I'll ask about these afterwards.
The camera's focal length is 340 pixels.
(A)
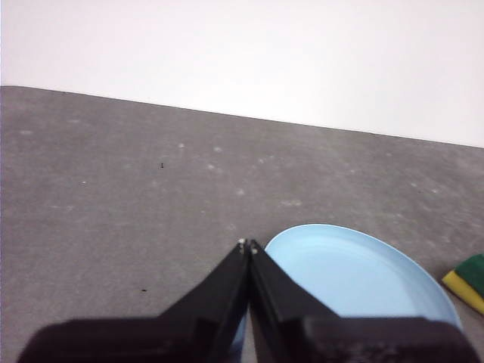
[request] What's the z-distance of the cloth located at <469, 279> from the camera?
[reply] 0.399 metres
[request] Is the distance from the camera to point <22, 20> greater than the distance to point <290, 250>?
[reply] Yes
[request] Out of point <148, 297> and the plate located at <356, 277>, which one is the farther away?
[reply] The plate located at <356, 277>
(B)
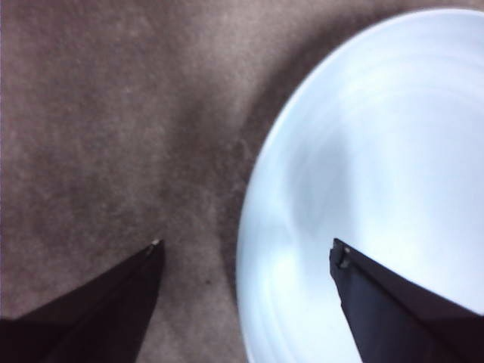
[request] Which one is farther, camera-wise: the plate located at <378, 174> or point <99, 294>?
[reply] The plate located at <378, 174>
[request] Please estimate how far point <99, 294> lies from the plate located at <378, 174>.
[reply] 0.123 metres
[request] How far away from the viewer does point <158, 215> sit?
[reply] 0.138 metres
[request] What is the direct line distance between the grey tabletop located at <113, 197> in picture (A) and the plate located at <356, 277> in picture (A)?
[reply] 0.309 metres
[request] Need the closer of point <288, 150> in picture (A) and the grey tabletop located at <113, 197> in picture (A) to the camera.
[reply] The grey tabletop located at <113, 197> in picture (A)
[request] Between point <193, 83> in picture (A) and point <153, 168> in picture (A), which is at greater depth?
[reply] Point <193, 83> in picture (A)
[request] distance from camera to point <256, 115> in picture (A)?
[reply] 0.811 metres
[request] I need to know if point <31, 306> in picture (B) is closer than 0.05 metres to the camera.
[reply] No
